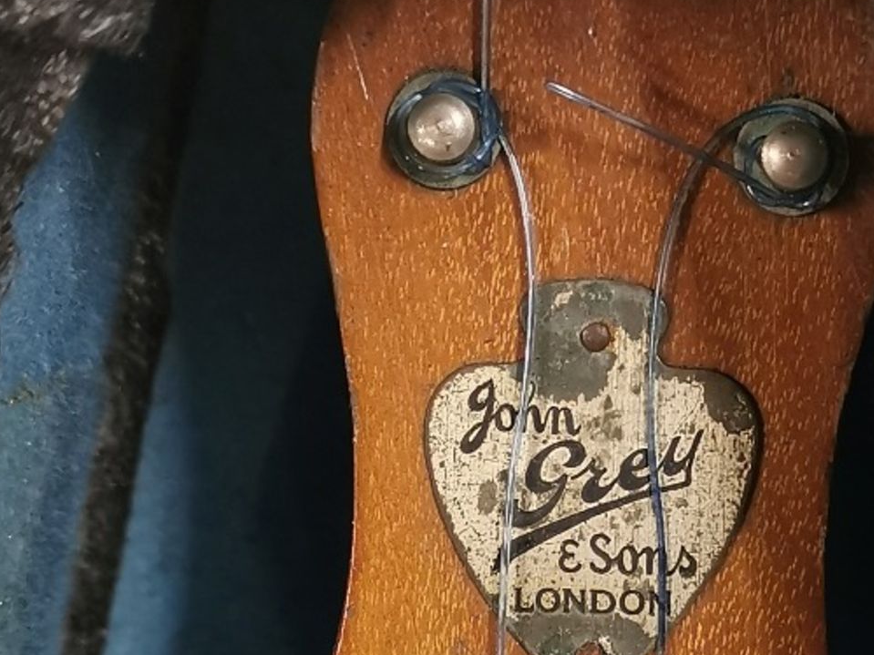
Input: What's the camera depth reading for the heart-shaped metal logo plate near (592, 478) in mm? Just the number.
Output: 203
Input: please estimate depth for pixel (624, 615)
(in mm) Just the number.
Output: 207
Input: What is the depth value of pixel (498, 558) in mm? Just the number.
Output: 206
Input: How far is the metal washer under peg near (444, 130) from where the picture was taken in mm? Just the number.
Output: 200
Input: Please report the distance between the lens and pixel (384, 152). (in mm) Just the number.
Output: 203
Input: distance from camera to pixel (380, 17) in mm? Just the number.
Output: 202
